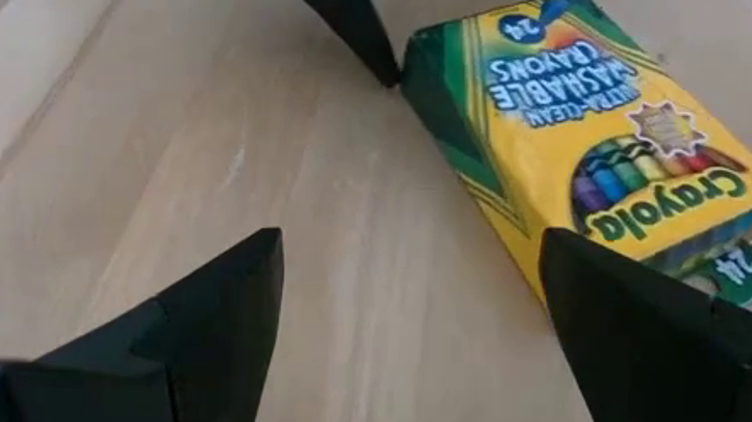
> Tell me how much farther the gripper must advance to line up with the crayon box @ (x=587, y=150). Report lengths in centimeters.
4.9 centimeters
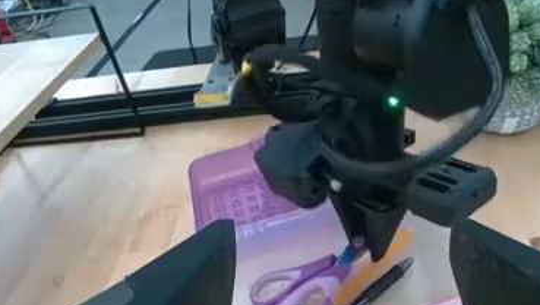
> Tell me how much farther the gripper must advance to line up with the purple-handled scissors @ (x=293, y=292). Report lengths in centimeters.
21.4 centimeters
